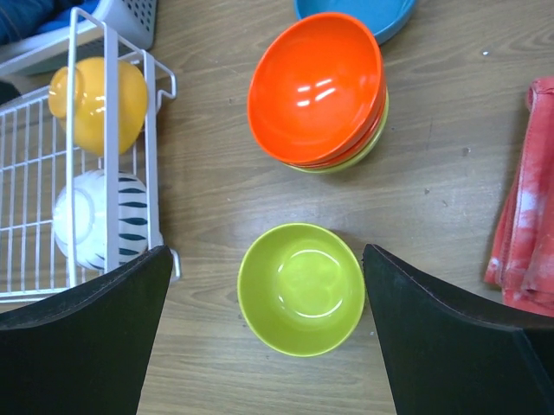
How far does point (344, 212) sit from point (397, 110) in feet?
0.360

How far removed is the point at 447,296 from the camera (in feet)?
0.287

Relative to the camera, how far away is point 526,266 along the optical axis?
23.8cm

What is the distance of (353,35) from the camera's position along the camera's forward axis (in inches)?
9.43

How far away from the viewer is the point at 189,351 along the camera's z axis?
1.247ft

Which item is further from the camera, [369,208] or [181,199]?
[181,199]

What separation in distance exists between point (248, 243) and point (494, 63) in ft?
0.942

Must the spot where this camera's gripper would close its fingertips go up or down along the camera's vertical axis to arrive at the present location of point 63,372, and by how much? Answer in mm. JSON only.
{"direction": "down", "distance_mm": 18}

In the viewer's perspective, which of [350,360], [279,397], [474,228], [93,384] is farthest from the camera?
[279,397]

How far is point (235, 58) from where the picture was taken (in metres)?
0.396

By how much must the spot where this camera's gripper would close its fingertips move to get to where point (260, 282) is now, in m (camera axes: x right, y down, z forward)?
(-0.011, 0.050, 0.176)

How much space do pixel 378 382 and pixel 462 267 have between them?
0.419 ft

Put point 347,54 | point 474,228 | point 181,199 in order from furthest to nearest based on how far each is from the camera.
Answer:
1. point 181,199
2. point 474,228
3. point 347,54

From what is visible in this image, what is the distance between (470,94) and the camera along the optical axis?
30.1 cm

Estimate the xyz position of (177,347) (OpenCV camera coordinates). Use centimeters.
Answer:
(-11.7, 15.9, 38.6)

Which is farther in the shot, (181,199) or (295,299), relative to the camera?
(181,199)

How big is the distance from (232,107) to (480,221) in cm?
27.9

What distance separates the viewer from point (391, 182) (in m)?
0.319

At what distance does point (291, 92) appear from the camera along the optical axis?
28.0 cm

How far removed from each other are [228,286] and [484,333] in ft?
1.077

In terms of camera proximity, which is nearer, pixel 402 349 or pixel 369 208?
pixel 402 349

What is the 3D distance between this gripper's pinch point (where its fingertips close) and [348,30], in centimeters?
18.3

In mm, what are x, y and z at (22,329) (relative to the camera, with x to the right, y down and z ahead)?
(-50, 23, 65)

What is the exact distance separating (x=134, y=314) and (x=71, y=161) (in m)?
0.215

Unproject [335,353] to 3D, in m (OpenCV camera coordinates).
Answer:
(0.053, 0.137, 0.323)

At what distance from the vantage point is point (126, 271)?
11.3 centimetres

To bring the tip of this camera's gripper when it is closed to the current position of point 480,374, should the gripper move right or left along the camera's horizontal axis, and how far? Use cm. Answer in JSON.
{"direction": "right", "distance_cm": 4.4}
